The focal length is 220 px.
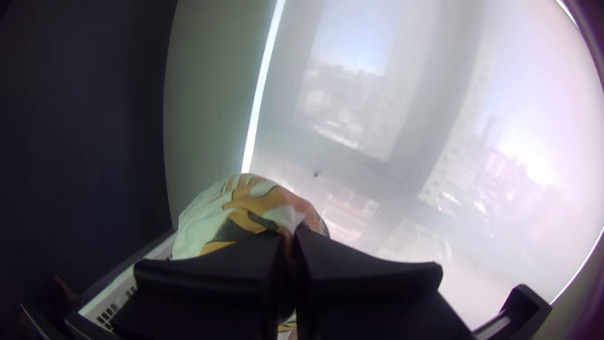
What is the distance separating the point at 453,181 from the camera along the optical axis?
0.48 metres

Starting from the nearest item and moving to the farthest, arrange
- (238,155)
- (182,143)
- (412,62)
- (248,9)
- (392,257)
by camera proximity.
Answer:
(412,62), (248,9), (392,257), (238,155), (182,143)

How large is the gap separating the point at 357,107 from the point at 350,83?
0.223ft

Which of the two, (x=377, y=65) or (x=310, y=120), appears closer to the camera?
(x=377, y=65)

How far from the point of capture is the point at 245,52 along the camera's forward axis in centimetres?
63.4

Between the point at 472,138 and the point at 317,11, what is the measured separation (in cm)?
55.2

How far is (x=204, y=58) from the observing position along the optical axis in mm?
720

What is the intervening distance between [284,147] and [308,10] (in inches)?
17.31

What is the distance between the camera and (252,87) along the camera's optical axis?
67.1cm

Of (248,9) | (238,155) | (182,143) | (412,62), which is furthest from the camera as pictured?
(182,143)

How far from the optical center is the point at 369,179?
1.987 feet

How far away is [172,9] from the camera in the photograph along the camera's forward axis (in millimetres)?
669

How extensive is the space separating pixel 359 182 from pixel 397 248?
0.28 metres

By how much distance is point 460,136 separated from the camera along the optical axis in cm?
43.5

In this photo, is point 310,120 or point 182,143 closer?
point 310,120

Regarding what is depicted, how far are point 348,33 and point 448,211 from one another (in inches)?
23.19

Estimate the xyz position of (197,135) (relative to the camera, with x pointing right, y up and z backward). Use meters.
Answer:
(-0.388, 0.168, -0.883)

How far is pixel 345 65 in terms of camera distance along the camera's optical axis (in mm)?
516

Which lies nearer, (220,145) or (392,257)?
(392,257)

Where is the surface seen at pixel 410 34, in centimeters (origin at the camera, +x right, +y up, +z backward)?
(31.7, 35.8, -40.2)

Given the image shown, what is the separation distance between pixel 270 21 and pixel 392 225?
2.466 ft

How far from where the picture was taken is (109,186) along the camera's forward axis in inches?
31.04

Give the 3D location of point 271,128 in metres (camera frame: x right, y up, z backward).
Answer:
(-0.049, 0.148, -0.695)
